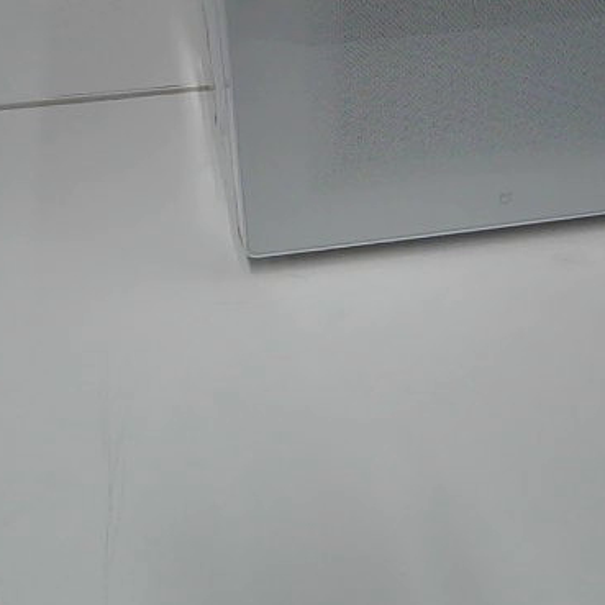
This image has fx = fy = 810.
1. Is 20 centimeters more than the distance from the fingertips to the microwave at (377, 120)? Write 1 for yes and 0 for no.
0
